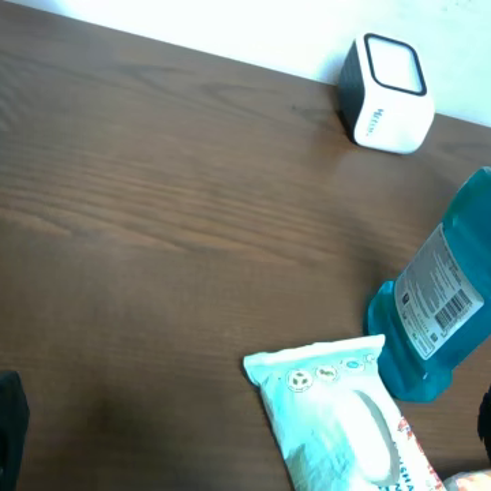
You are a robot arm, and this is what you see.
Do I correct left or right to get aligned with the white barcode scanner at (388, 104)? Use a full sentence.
The white barcode scanner at (388, 104) lies to the gripper's right.
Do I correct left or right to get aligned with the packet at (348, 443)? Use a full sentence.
The packet at (348, 443) lies to the gripper's right.
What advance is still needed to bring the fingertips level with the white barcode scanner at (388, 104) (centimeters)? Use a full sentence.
The fingertips would draw even with the white barcode scanner at (388, 104) after a forward move of 40.6 cm.
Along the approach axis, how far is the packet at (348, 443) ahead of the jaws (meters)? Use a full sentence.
The forward distance from the fingertips along the gripper's axis to the packet at (348, 443) is 0.073 m.
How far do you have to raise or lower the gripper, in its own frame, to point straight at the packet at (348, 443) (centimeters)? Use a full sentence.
In gripper coordinates, the vertical correction needed to align with the packet at (348, 443) is 10.1 cm down.
